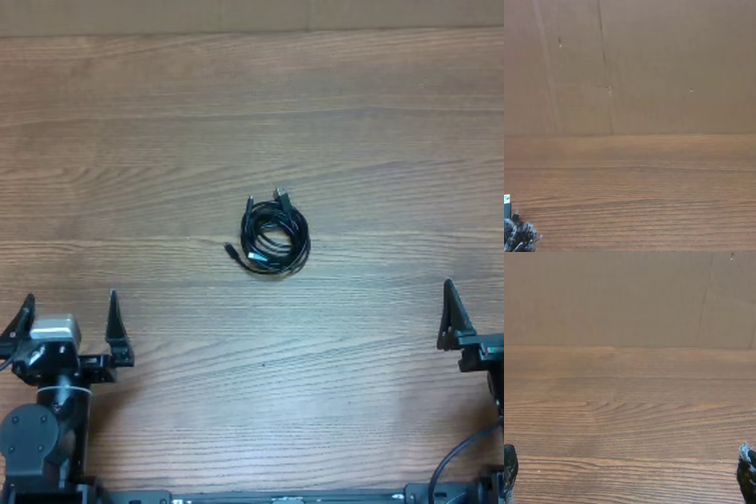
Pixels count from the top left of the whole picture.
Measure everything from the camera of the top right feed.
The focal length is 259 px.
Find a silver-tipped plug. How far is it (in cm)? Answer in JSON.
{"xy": [505, 204], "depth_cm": 34.0}
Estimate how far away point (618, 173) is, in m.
0.483
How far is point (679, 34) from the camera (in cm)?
54.4
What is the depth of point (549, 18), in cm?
55.2
